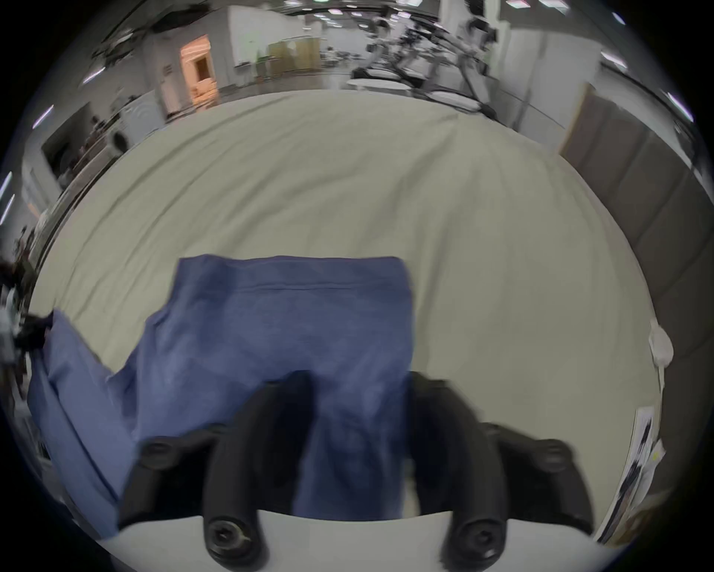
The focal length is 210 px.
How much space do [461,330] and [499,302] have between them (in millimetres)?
42

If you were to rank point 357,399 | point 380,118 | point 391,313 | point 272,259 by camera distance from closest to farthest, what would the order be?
point 357,399, point 391,313, point 272,259, point 380,118

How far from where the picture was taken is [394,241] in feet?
0.480

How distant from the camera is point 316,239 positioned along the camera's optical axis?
143 millimetres

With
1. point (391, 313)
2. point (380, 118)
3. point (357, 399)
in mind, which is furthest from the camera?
point (380, 118)

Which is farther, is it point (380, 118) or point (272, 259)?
point (380, 118)

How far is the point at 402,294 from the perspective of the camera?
11.6cm

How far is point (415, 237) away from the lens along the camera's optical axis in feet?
0.492

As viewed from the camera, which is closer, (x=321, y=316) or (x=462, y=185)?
(x=321, y=316)

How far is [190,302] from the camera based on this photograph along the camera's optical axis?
99mm

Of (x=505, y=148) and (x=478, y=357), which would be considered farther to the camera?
(x=505, y=148)

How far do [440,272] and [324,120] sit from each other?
1.070 ft

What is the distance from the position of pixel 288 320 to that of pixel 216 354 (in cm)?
4.3

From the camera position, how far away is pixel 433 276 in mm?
134

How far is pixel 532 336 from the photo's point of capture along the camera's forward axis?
11.5cm

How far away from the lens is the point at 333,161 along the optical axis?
0.661ft

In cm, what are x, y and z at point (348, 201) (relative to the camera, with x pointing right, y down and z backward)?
(-0.7, -7.0, -16.6)

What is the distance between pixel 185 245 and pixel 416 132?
348mm

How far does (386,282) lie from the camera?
0.383 ft

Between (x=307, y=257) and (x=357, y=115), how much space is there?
34.3cm

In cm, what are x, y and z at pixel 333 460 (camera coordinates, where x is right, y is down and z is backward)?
(-1.0, 7.4, -6.9)

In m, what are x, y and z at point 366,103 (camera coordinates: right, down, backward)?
(0.023, -0.425, -0.370)

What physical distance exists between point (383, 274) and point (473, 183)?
7.20 inches
